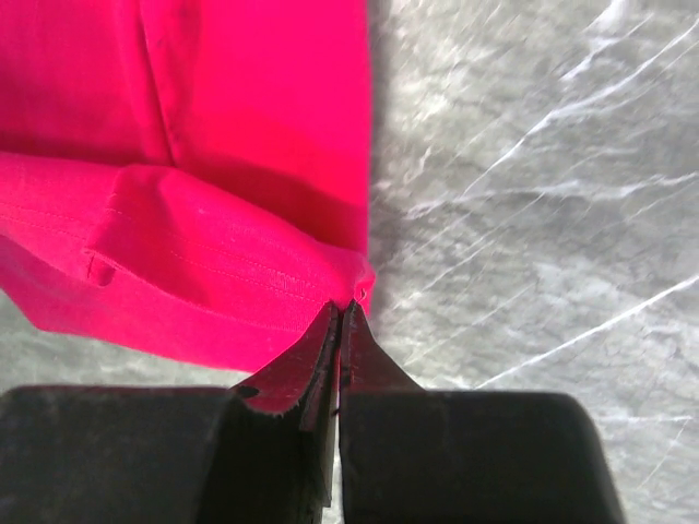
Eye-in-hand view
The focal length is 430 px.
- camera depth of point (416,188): 204 millimeters
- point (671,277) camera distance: 204 millimeters
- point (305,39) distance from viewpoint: 176 millimeters
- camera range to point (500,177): 195 millimeters
